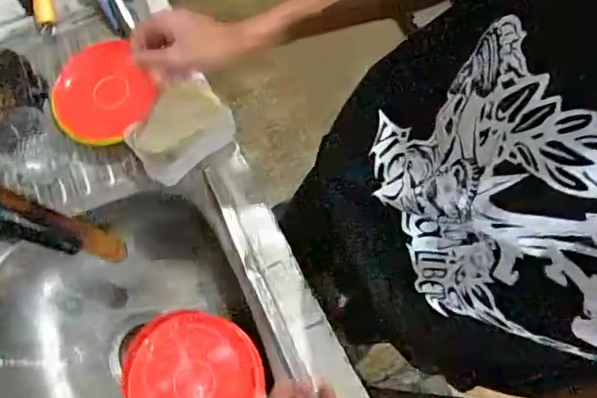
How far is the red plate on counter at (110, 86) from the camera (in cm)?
73.3
